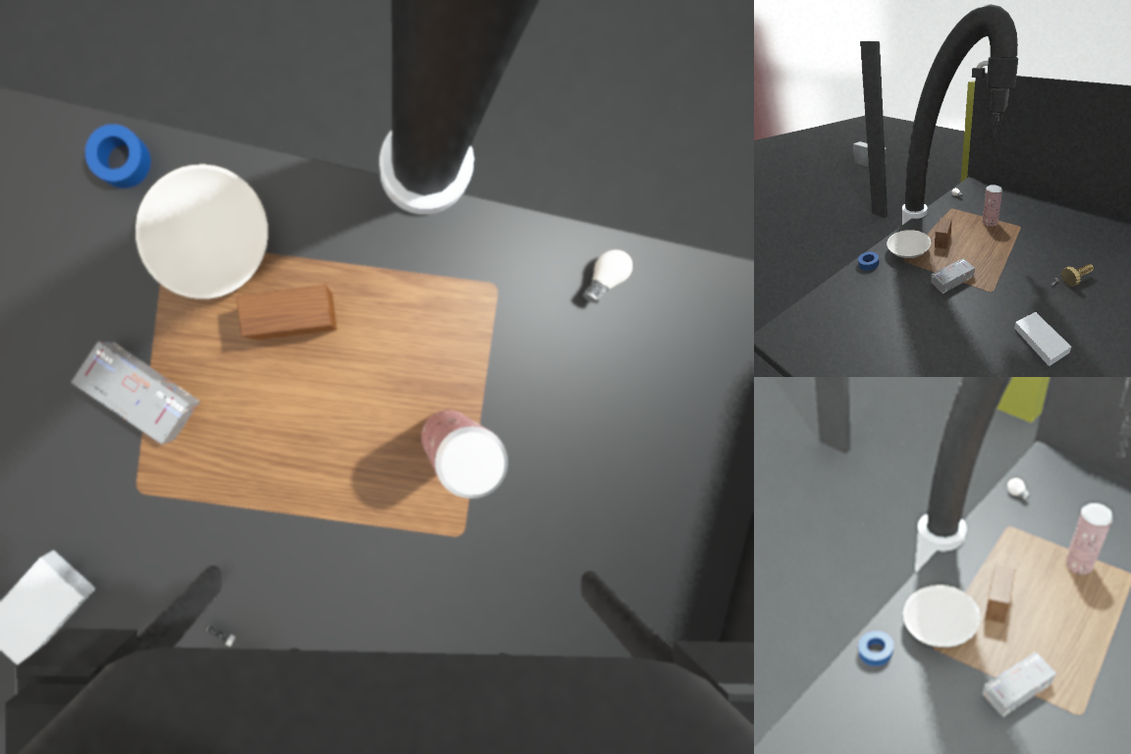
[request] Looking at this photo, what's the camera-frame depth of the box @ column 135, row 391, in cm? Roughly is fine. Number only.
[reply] 44
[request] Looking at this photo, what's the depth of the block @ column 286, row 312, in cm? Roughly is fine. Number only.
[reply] 41
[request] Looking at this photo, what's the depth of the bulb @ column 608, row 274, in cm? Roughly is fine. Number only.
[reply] 44
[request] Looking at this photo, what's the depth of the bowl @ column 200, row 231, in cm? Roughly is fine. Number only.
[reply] 46
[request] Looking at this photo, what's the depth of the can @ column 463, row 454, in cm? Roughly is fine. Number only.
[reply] 34
